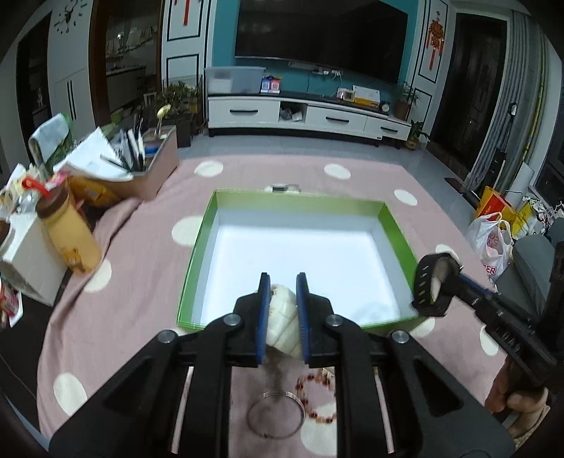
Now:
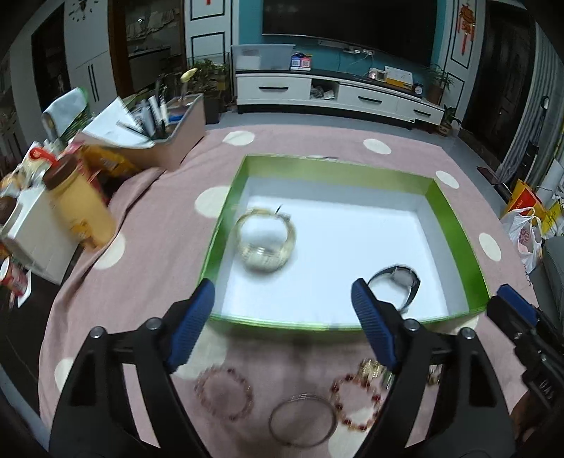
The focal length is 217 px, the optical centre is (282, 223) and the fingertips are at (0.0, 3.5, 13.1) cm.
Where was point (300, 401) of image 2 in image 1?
[271, 398]
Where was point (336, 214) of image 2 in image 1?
[297, 238]
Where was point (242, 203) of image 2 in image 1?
[213, 232]
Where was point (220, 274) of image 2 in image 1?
[197, 293]
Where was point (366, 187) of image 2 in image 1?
[322, 214]
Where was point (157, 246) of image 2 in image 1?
[140, 270]
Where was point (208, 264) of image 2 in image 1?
[187, 286]
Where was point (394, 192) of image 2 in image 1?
[350, 216]
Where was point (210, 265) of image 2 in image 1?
[189, 287]
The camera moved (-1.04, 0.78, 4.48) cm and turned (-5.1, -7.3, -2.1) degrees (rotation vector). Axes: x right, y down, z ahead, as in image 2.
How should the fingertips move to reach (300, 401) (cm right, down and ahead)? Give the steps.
Match in image 1: (271, 398)
Lens distortion: large, but it mostly cancels out here
With the camera's turn undone = (271, 398) rotated by (5.1, 7.3, 2.1) degrees = (293, 368)
Shift in y = 368 − 401 = -33 px
Pixels from centre = 368 − 223 = 145 px
Depth = (focal length × move down − pixels from centre × move ahead) ÷ shift = (217 × 0.78 − 145 × 4.48) ÷ (-33) = (169.26 − 649.6) ÷ (-33) = -480.34 ÷ (-33) = 14.6 cm
Right of the camera ≈ 1.6 cm
Down from the camera ≈ 16.1 cm
From the fingertips = (right, down, depth) − fingertips = (1.6, 16.1, 14.6) − (0.0, 3.5, 13.1) = (1.6, 12.6, 1.5) cm
Between the fingers? no
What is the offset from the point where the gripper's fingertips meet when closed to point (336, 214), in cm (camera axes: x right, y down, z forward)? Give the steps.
Match in image 1: (297, 238)
Lens distortion: too large to triangulate
Depth by eye ≈ 29.9 cm
Right of the camera ≈ 7.7 cm
Down from the camera ≈ -1.3 cm
From the fingertips = (right, down, depth) − fingertips = (7.7, -1.3, 29.9) − (0.0, 3.5, 13.1) = (7.7, -4.8, 16.8) cm
Between the fingers? no
